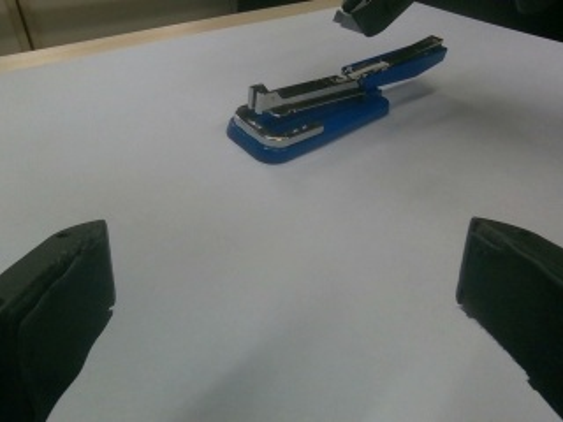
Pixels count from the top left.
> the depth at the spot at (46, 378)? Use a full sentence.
Judging by eye, the spot at (46, 378) is 0.061 m from the camera.
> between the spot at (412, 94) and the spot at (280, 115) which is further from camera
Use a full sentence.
Seen from the camera, of the spot at (412, 94) and the spot at (280, 115) the further one is the spot at (412, 94).
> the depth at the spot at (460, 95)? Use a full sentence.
The estimated depth of the spot at (460, 95) from the camera is 0.363 m.
